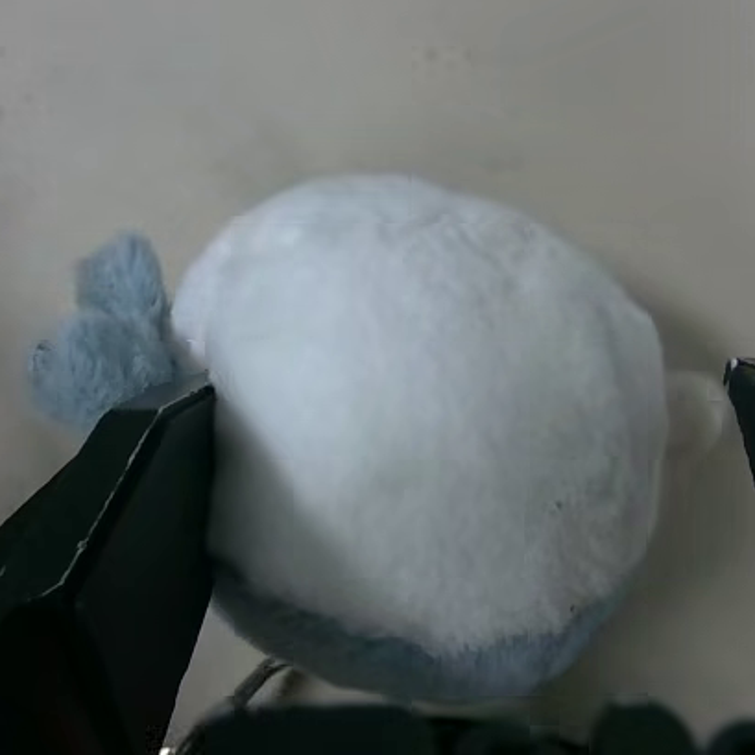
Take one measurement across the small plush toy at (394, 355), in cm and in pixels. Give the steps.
True size ~ 6.2 cm
Opposite edges: (234, 630), (485, 199)
Apparent size = sqrt((485 - 234)**2 + (630 - 199)**2) = 499 px
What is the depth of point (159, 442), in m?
0.07
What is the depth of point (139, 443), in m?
0.07
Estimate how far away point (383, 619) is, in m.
0.08
